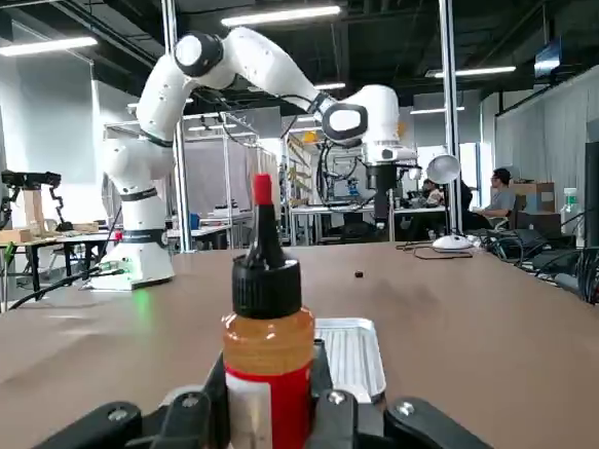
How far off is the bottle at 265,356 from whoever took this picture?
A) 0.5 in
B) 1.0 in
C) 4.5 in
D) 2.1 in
C
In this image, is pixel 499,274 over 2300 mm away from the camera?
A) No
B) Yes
A
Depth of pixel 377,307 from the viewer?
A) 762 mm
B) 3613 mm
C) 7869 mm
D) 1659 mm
A
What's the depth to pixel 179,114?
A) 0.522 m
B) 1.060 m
B
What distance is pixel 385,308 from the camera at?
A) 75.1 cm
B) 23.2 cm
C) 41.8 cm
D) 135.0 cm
A
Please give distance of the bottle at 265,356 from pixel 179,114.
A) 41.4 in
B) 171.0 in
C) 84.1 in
A
